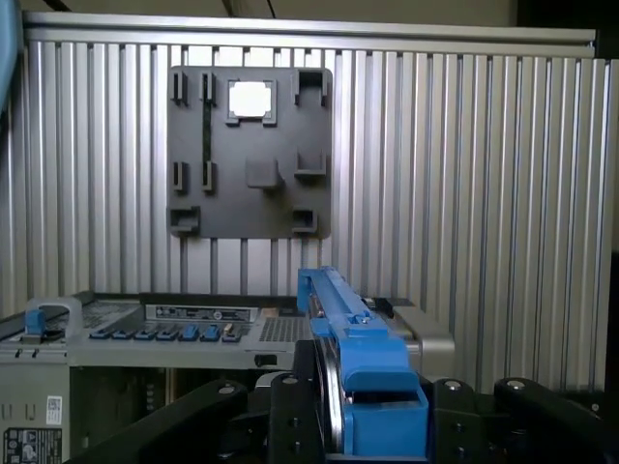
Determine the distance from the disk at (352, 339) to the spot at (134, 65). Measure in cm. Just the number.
50.2
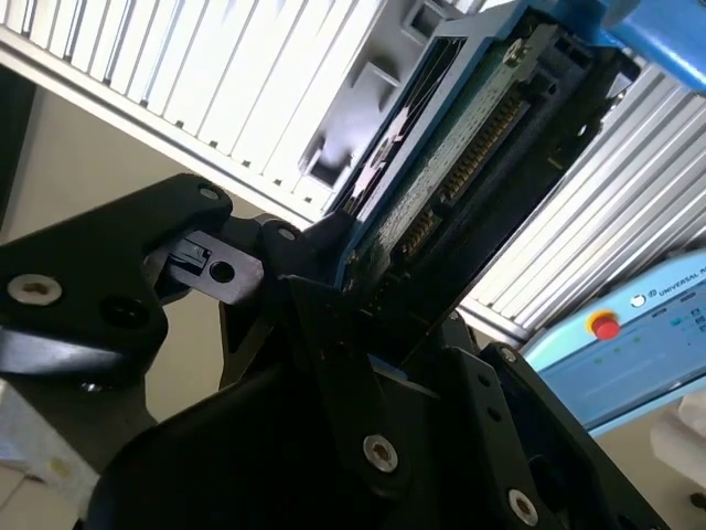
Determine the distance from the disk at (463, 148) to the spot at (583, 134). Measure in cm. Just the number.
2.6
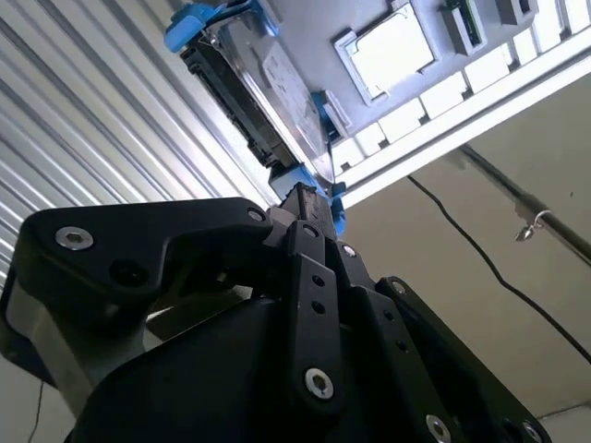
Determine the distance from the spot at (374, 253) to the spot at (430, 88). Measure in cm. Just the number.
120.4
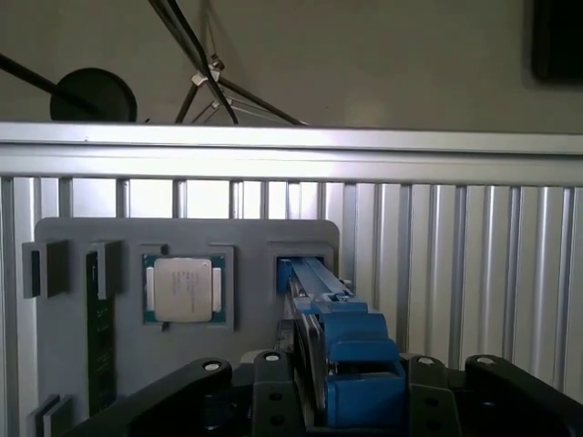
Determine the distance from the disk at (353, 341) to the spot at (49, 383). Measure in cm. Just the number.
23.0
